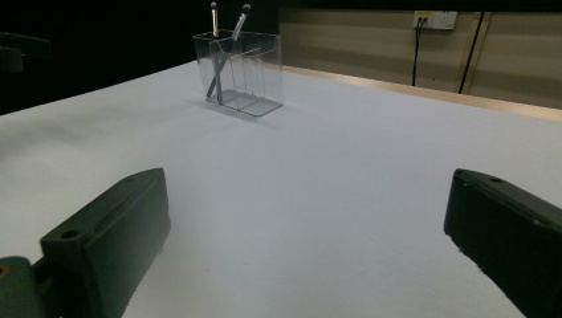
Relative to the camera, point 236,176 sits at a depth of 29 cm.
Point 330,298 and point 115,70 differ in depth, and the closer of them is point 330,298.
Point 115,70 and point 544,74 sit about 160 cm from each other.
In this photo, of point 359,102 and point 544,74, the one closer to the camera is point 359,102.
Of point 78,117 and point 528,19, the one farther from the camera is point 528,19.
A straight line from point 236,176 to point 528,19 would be 143 cm long.
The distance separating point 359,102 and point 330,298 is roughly 32 cm.
